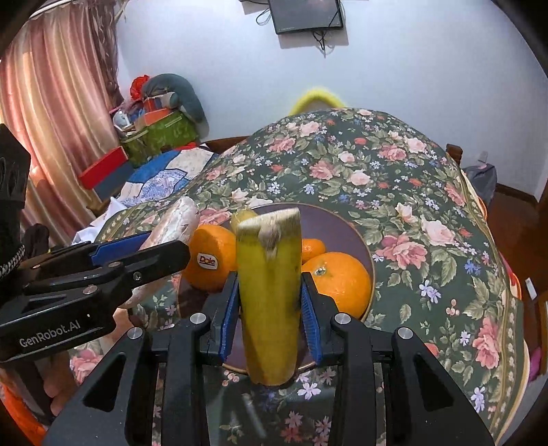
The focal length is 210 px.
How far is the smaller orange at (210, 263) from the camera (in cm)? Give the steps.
Actual span ~ 6.3 cm
Endpoints: (204, 290), (219, 226)
Span in pixels = sqrt((219 - 204)**2 + (290 - 226)**2) = 66 px
Depth = focal length * actual span / span in pixels = 210 * 6.3 / 66 = 20.0 cm
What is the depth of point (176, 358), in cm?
5.5
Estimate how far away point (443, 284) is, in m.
0.157
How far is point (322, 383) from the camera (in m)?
0.123
